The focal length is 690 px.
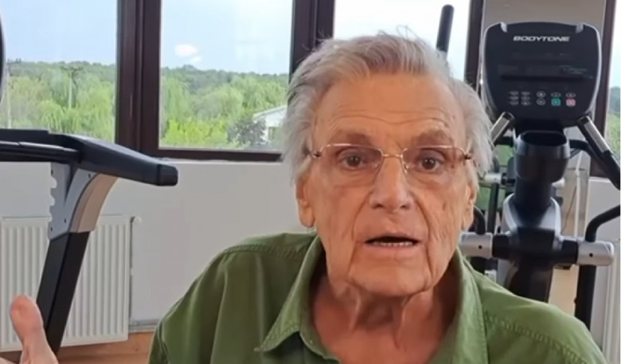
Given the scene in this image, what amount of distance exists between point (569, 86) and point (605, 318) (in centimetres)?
170

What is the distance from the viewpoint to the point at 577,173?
130 inches

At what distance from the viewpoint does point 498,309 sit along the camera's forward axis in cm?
105

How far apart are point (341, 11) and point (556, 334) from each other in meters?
2.80

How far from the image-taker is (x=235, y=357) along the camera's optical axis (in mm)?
1084

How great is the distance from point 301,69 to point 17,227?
2119 mm

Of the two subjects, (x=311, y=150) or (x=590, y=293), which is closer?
(x=311, y=150)

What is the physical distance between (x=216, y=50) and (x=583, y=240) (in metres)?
2.01

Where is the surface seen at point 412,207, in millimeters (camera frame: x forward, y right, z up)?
(1005, 149, -37)

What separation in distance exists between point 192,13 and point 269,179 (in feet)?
2.88

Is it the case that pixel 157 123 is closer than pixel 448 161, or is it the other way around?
pixel 448 161

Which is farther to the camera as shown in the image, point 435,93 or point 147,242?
point 147,242

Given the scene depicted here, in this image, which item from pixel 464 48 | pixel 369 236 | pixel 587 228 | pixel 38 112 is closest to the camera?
pixel 369 236

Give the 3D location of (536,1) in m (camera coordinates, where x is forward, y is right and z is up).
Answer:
(3.44, 1.12, 0.90)

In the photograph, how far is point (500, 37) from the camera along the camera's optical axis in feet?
6.77

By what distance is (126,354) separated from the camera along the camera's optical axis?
319cm

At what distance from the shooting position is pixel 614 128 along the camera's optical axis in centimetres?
361

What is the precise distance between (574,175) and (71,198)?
2.44 metres

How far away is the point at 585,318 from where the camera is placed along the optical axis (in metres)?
2.18

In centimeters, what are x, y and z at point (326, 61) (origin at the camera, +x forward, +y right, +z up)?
(109, 2, 19)

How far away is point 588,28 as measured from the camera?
80.0 inches

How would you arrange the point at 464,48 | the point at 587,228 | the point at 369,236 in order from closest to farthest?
the point at 369,236
the point at 587,228
the point at 464,48

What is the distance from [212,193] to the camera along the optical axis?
3.22 metres
